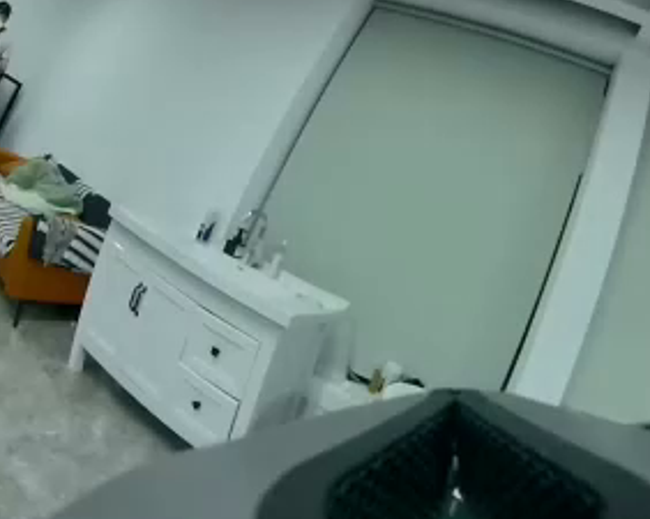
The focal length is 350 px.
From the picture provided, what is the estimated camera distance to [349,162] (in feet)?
6.281

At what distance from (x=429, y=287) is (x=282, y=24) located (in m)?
1.883

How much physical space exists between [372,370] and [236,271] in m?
0.815

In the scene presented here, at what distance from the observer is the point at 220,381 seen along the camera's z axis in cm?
128.1

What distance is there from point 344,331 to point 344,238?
50.3cm

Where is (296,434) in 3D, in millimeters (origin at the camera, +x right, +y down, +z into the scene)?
(-9, 45, 90)

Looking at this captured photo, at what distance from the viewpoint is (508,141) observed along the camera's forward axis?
1580mm

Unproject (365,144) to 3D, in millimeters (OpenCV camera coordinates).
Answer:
(202, -642, 1890)

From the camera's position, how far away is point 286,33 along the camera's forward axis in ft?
6.605

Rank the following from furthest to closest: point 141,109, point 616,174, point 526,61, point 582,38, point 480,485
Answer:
point 141,109
point 526,61
point 582,38
point 616,174
point 480,485

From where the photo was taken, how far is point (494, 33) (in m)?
1.635

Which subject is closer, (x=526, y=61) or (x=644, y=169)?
(x=644, y=169)

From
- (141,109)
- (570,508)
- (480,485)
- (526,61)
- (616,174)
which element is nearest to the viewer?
(570,508)

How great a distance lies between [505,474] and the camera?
0.077 meters

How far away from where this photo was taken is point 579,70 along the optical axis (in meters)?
1.439

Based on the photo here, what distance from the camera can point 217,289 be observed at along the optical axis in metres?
1.275

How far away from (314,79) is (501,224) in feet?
4.495

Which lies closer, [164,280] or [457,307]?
[164,280]

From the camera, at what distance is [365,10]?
1968mm

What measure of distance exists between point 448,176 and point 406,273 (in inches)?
21.86

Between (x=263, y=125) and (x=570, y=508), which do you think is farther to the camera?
(x=263, y=125)

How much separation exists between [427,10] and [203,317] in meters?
2.096

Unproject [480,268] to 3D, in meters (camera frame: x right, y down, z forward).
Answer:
(0.752, 0.057, 1.595)
